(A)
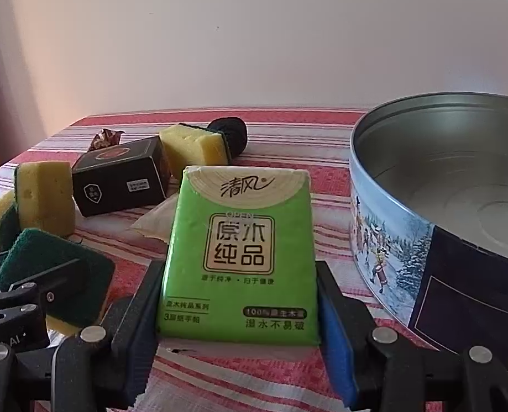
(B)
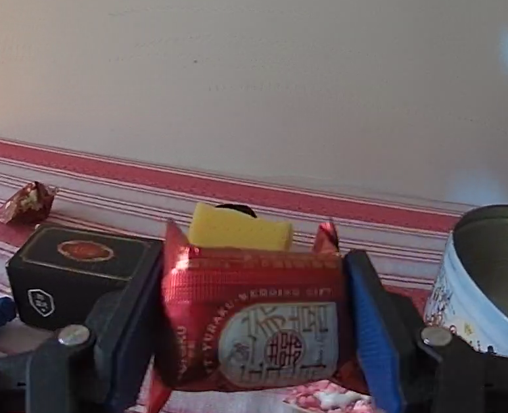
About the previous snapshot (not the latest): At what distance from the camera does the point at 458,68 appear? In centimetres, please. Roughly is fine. 38 centimeters
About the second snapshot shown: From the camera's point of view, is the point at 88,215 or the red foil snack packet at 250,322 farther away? the point at 88,215
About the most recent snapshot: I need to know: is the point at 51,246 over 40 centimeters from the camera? nope
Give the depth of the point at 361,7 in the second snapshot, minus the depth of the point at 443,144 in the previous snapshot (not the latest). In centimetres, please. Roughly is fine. 18 centimeters
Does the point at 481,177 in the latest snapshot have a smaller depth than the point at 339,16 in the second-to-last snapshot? nope
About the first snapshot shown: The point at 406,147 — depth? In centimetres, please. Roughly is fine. 24 centimeters
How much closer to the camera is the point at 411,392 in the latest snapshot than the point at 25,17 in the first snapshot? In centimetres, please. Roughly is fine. 51 centimeters
